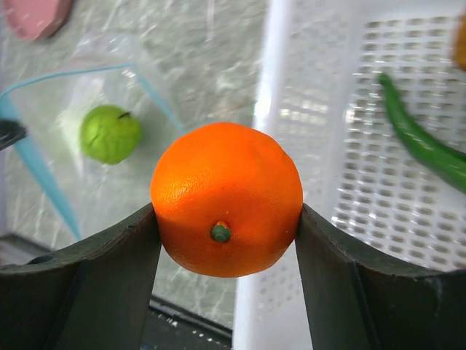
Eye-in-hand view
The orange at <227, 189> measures 7 cm across.
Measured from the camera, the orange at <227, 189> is 11 cm away.
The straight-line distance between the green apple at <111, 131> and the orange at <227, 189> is 26 cm.
